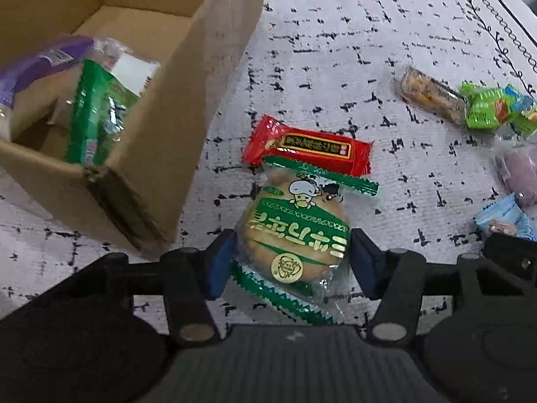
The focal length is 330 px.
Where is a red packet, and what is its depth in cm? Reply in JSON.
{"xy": [309, 145], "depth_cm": 18.4}
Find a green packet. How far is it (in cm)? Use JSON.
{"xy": [296, 238], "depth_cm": 13.6}
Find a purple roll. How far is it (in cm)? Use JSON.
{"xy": [17, 79], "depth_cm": 12.1}
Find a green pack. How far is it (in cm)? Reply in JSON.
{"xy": [97, 114], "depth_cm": 11.7}
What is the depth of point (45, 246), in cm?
14.3
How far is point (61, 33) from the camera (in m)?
0.201
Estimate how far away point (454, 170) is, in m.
0.191
